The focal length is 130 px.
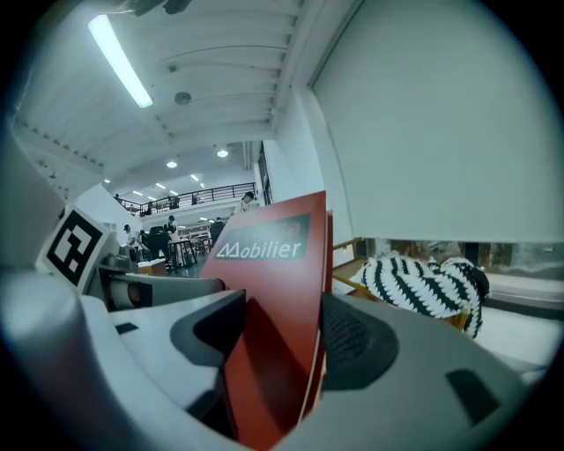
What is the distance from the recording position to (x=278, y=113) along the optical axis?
5.521 ft

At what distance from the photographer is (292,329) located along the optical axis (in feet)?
0.253

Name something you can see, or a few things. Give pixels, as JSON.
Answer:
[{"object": "book", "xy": [273, 326]}, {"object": "striped cushion", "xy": [423, 277]}]

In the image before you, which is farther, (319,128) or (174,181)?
(174,181)

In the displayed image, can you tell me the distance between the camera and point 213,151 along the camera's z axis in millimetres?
5219

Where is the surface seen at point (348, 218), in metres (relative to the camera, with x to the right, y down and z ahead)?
(0.574, -0.076, 1.142)

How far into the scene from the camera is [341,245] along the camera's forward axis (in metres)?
0.787

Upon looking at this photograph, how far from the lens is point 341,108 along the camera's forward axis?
882 millimetres

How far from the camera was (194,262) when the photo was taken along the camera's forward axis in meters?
3.377

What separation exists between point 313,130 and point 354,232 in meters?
1.059

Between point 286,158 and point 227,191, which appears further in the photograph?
point 227,191

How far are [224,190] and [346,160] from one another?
582.7cm

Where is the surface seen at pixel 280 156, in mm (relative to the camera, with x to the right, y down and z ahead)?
(-86, -1247, 2164)

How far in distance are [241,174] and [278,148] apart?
4.204 m

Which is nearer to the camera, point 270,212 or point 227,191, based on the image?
point 270,212

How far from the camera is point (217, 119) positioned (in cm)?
170.1

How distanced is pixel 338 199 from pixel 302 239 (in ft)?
3.774

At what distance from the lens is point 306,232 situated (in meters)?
0.113
